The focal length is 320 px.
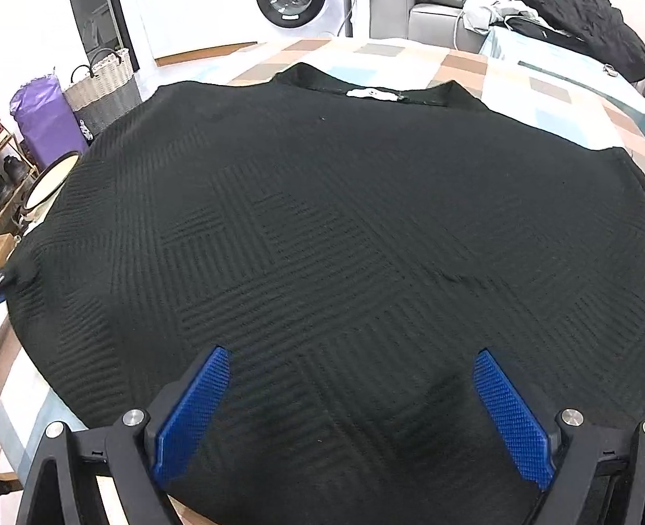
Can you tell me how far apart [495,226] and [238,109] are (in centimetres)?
26.8

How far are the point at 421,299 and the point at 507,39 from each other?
48.95 inches

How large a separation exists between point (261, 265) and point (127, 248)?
0.350 feet

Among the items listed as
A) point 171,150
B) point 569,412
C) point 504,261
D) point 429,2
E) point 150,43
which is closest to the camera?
point 569,412

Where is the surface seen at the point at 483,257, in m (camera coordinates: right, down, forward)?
(0.090, -0.003, 0.162)

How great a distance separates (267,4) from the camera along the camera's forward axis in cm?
149.5

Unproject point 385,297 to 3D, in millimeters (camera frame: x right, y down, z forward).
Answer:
(31, 18, 156)

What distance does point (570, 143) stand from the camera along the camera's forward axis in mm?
225

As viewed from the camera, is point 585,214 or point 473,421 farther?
point 585,214

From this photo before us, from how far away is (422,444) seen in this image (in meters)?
0.112

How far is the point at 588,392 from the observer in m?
0.106

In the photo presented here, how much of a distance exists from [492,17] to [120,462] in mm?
1683

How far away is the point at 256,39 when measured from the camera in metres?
1.791

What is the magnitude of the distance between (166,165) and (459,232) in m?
0.243

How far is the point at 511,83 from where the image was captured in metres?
0.346

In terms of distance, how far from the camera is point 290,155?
237 millimetres

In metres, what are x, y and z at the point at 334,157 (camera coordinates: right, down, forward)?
(0.008, -0.079, 0.231)

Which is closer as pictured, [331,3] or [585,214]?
[585,214]

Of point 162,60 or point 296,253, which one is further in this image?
point 162,60

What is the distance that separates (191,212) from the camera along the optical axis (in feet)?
0.682

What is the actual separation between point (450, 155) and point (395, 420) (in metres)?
0.194

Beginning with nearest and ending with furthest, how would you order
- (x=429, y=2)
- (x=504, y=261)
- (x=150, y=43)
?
(x=504, y=261) → (x=429, y=2) → (x=150, y=43)

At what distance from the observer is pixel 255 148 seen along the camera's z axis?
0.812ft
